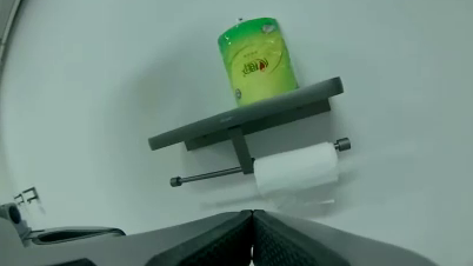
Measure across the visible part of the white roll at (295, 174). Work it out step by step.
Physical size ~ 10.5 cm
Edges: (256, 178), (338, 171)
Apparent size = sqrt((338 - 256)**2 + (178 - 171)**2) = 82 px
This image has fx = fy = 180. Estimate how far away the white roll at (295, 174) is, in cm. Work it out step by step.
Distance from the camera = focal length * physical size / apparent size = 180 * 10.5 / 82 = 23.0 cm
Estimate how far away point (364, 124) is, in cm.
27.3
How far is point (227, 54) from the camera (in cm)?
22.4
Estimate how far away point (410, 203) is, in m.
0.263
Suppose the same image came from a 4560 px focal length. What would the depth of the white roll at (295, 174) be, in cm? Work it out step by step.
Distance from the camera = focal length * physical size / apparent size = 4560 * 10.5 / 82 = 583.9 cm
